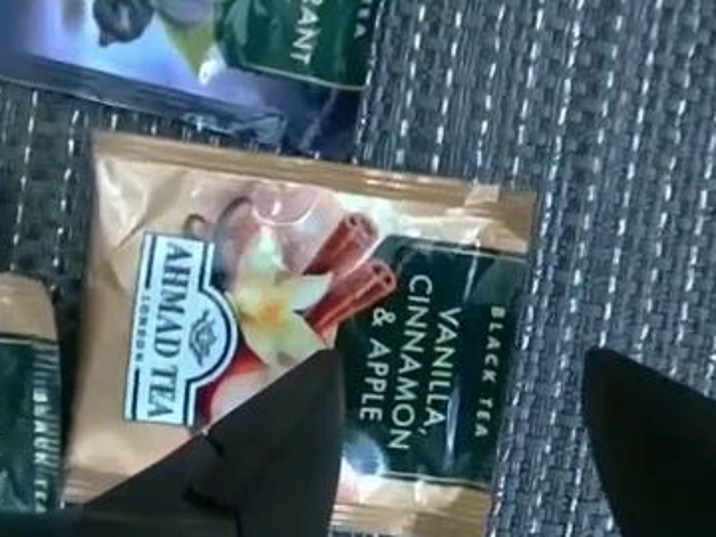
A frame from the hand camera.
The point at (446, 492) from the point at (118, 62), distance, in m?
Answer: I'd say 0.098 m.
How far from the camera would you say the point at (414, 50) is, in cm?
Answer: The point at (414, 50) sits about 11.8 cm away.
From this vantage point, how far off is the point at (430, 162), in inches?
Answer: It's 4.7 in away.
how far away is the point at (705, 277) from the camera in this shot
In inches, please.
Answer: 4.6 in or so.
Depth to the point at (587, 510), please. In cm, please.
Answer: Roughly 12.1 cm from the viewpoint.
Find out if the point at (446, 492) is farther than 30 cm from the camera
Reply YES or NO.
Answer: NO.
